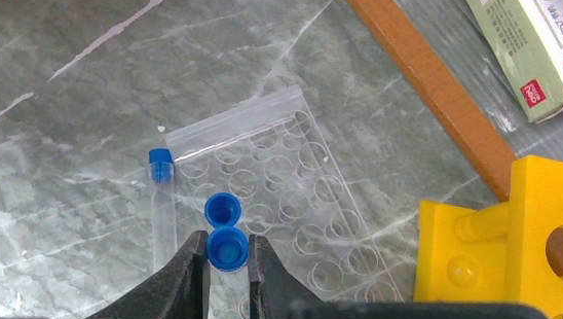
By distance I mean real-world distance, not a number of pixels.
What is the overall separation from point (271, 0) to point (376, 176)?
0.431 feet

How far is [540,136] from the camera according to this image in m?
0.276

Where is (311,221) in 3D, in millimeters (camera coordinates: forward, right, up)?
(250, 17, -35)

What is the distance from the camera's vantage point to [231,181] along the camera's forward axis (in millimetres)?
252

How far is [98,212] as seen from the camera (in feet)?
0.782

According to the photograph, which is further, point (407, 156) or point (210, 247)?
point (407, 156)

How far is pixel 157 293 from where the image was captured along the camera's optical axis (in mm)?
90

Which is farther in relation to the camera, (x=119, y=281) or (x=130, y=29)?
(x=130, y=29)

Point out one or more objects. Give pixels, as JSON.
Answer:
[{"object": "clear well tray", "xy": [303, 198]}]

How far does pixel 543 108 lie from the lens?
0.250 metres

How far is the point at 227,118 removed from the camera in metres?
0.256

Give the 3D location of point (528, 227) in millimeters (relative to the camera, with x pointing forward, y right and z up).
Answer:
(165, 89, -25)

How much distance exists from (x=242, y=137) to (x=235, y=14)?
8.3 cm

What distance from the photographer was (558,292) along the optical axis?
0.159 metres

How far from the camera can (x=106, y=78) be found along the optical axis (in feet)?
0.868

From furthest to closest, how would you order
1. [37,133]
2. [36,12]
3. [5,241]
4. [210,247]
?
1. [36,12]
2. [37,133]
3. [5,241]
4. [210,247]

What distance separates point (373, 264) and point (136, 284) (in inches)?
5.09

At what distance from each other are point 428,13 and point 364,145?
0.324 ft
